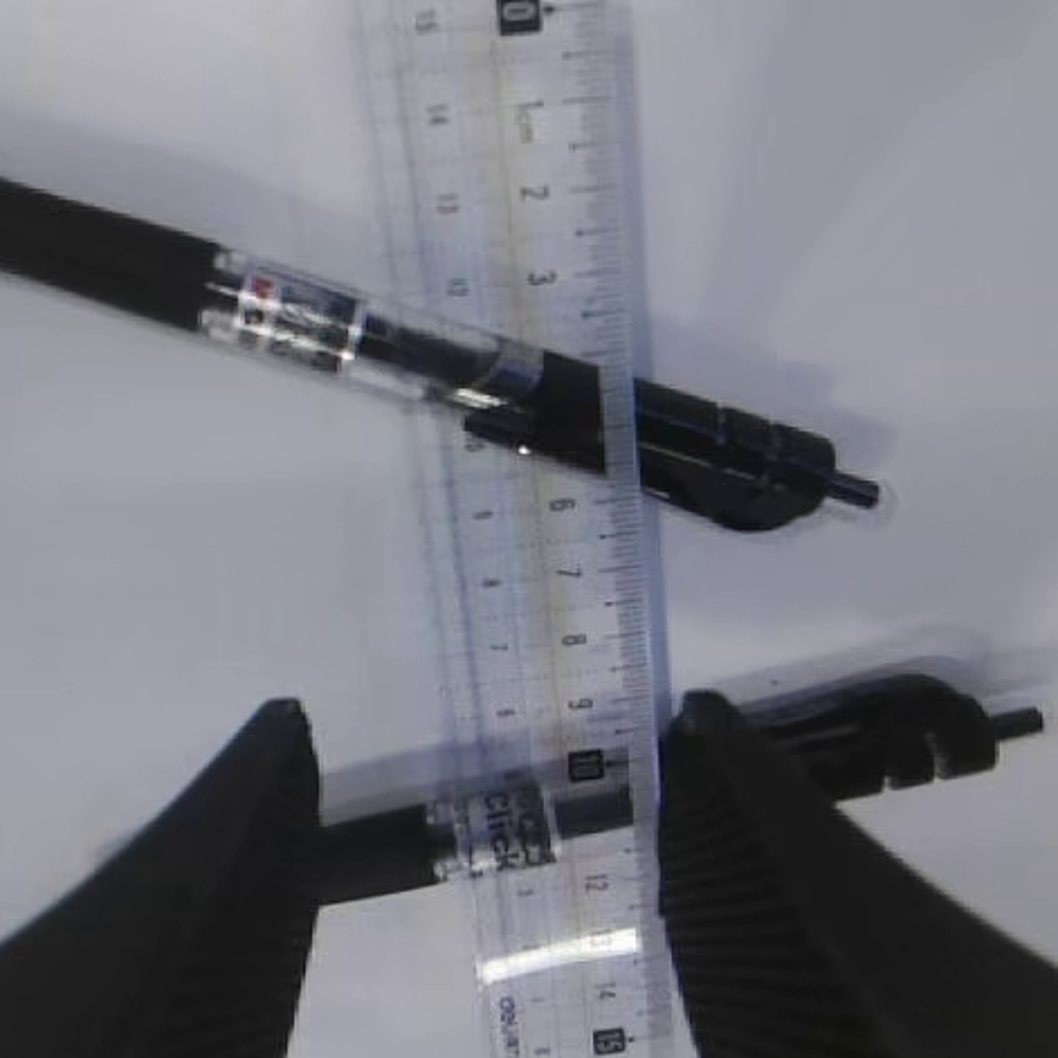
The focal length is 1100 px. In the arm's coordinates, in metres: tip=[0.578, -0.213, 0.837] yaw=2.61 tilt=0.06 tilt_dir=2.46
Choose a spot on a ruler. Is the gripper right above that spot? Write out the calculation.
Ruler: pixel (537, 517)
Going straight down, the gripper lands at: (460, 557)
Offset right in the image ≈ 0.010 m
Offset up in the image ≈ 0.006 m
Image right, in the arm's axes = (cos(yaw), sin(yaw)) = (cos(2.61), sin(2.61)) = (-0.862, 0.507)
Image up, in the arm's axes = (-sin(yaw), cos(yaw)) = (-0.507, -0.862)
Move = offset right × image right + offset up × image up = 0.010 × (-0.862, 0.507) + 0.006 × (-0.507, -0.862) = (-0.012, 0.000) m
New position = tip + move = (0.578, -0.213) + (-0.012, 0.000) = (0.566, -0.213) m
Distance to move = √((-0.012)² + 0.000²) = 0.012 m
Lined up (within 0.02 m)? 0.012 < 0.02, so yes
